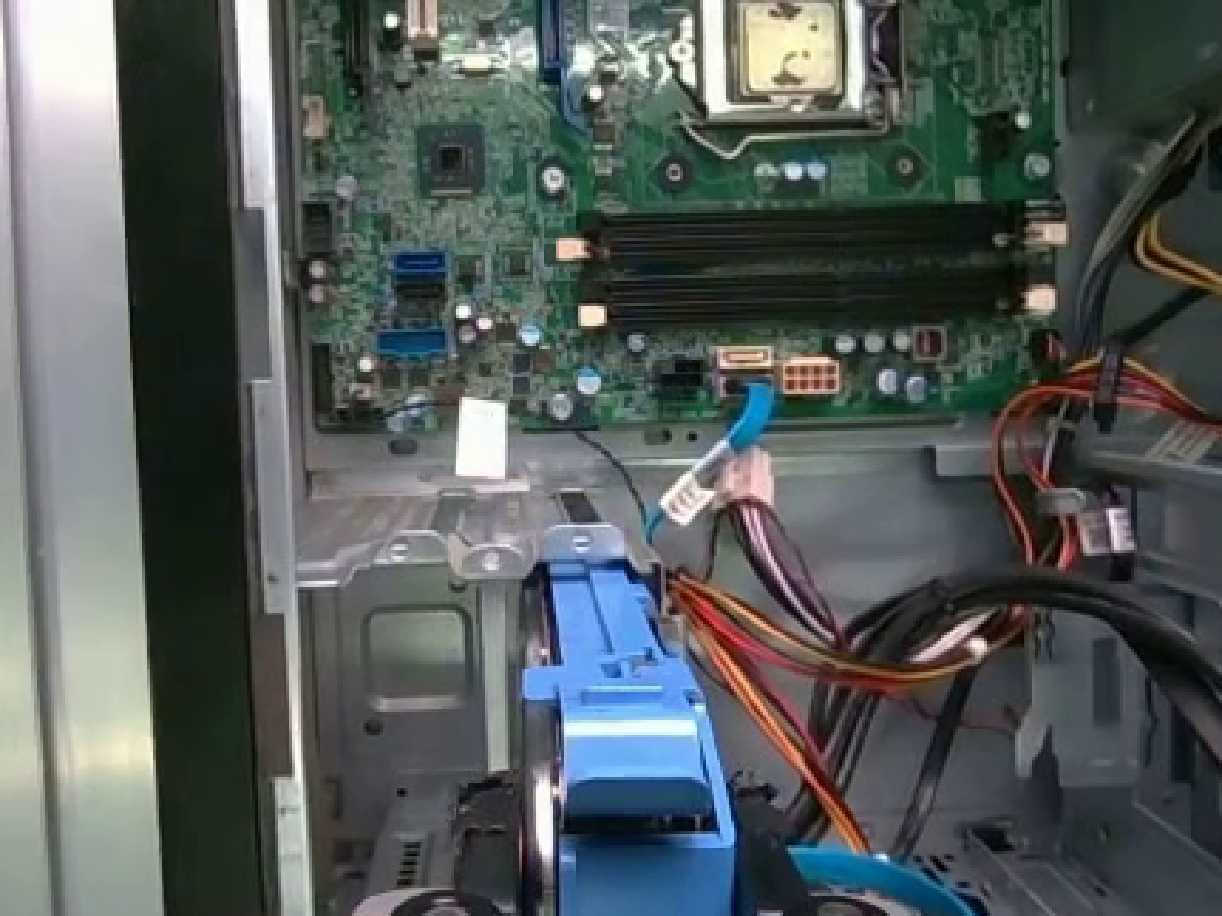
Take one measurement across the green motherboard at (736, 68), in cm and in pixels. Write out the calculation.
Actual size: about 24.7 cm
Endpoints: (299, 74), (1053, 64)
Size in the image = sqrt((1053 - 299)^2 + (74 - 64)^2) = 754 px
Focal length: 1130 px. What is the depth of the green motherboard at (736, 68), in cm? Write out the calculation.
Distance from the camera = focal length * actual size / size in the image = 1130 * 24.7 / 754 = 37.0 cm
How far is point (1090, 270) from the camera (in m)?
0.36
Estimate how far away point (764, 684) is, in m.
0.32
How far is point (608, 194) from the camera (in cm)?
36.5
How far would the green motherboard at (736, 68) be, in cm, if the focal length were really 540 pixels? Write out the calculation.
Distance from the camera = focal length * actual size / size in the image = 540 * 24.7 / 754 = 17.7 cm
